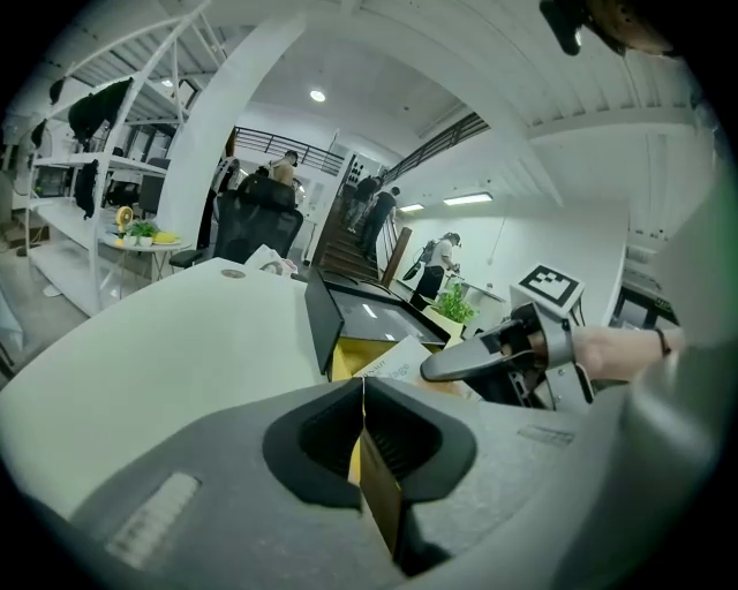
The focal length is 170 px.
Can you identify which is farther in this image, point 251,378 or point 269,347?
point 269,347

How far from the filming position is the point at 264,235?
93.2 centimetres

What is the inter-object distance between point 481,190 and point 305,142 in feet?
20.585

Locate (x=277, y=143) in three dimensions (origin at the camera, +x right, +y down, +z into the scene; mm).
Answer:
(-3256, -5500, 4824)

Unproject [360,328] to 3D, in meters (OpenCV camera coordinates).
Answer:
(-0.007, 0.048, 0.227)

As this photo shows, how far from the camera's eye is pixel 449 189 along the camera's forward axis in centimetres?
326.7

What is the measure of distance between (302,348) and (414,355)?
153 millimetres

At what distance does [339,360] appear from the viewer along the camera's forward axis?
0.169 meters

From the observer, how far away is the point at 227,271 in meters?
0.349

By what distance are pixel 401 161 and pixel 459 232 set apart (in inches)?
129.02

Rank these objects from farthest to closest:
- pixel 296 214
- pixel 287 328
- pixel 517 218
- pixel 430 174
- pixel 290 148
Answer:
pixel 290 148, pixel 430 174, pixel 517 218, pixel 296 214, pixel 287 328

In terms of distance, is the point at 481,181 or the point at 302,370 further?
the point at 481,181

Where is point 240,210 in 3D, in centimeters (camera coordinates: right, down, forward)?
(-72.4, -47.6, 82.3)

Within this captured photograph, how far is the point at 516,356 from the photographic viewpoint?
0.116 meters

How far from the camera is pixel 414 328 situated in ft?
0.972

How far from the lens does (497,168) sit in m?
1.939

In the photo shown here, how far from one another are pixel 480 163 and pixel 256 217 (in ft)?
10.231

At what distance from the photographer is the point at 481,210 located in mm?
2939

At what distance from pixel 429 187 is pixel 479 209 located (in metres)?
1.260

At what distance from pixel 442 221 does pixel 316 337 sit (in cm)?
458.5

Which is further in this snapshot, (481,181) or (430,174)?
(430,174)

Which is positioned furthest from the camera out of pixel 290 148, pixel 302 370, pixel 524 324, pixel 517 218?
pixel 290 148

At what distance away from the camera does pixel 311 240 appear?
2813 millimetres
